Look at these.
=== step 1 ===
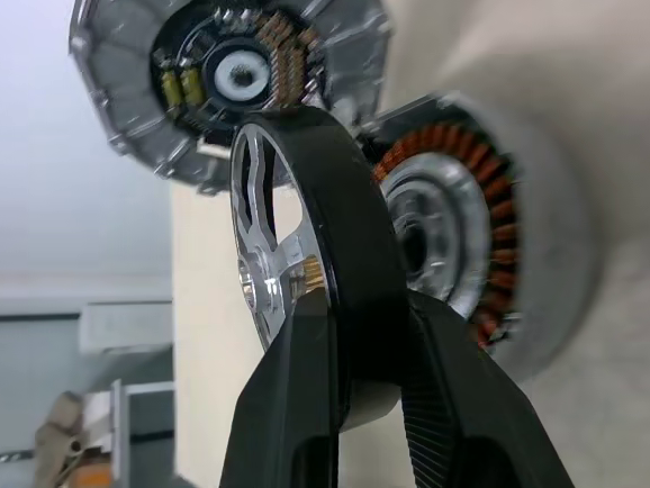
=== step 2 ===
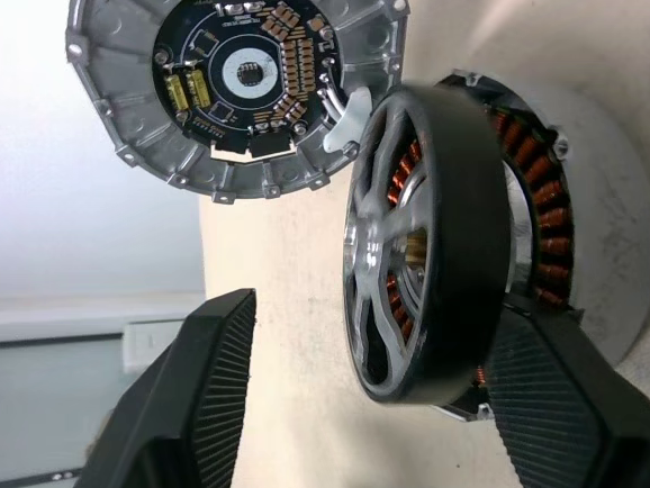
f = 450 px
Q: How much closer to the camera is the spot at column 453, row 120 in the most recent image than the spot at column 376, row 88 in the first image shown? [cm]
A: 6.2cm.
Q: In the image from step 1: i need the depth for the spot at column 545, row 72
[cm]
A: 13.3cm.
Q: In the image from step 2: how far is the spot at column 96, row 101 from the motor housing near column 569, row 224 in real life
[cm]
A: 12.5cm.
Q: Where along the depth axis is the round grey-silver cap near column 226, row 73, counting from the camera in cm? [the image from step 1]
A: 14.7cm.
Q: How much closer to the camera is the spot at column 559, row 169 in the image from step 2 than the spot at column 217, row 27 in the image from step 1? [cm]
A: 4.1cm.
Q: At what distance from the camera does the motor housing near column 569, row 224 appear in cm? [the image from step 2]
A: 9.2cm.
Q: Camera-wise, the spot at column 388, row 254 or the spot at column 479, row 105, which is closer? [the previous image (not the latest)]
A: The spot at column 388, row 254.
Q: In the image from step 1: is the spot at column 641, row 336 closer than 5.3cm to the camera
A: No.
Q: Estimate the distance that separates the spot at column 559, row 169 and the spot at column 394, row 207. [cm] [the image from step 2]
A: 3.9cm.
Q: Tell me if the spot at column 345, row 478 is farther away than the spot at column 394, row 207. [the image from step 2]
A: Yes.
